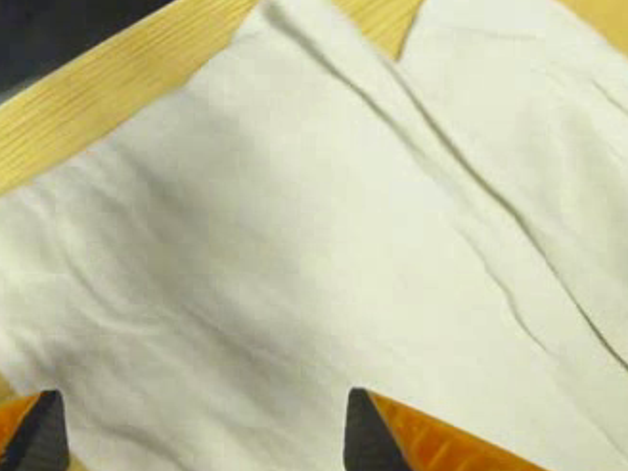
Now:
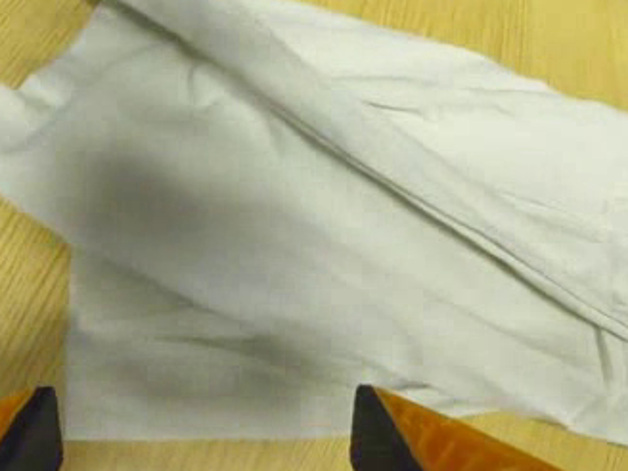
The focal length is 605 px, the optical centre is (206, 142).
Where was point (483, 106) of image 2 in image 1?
out of view
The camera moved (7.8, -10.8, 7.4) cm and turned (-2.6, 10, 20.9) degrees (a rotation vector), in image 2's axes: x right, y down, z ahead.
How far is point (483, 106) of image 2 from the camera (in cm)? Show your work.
Same point in image 1: out of view, so can't triangulate
Estimated depth ≈ 30.6 cm
